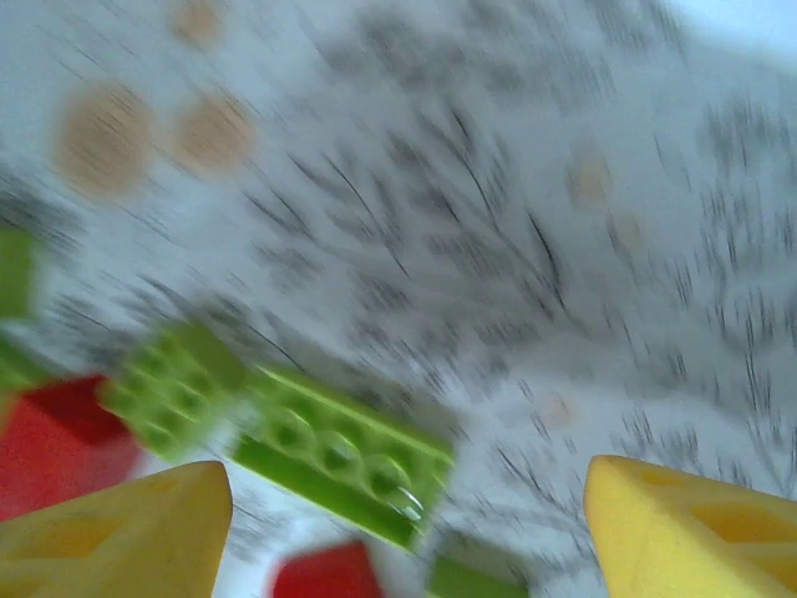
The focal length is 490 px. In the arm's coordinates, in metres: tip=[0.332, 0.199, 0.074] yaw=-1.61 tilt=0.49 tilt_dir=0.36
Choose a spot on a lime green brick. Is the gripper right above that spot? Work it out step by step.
Lime green brick: pixel (355, 461)
Where the gripper would land: (444, 415)
Gap right in the picture ≈ -0.026 m
Gap up in the picture ≈ -0.012 m
Picture right, in the arm's axes = (cos(yaw), sin(yaw)) = (cos(-1.61), sin(-1.61)) = (-0.039, -0.999)
Picture up, in the arm's axes = (-sin(yaw), cos(yaw)) = (0.999, -0.039)
Move = gap right × picture right + gap up × picture up = -0.026 × (-0.039, -0.999) + (-0.012) × (0.999, -0.039) = (-0.011, 0.026) m
Goal = tip + move = (0.332, 0.199) + (-0.011, 0.026) = (0.321, 0.225) m
Length of the move = √((-0.011)² + 0.026²) = 0.028 m
Lined up (within 0.02 m)? 0.028 ≥ 0.02, so no
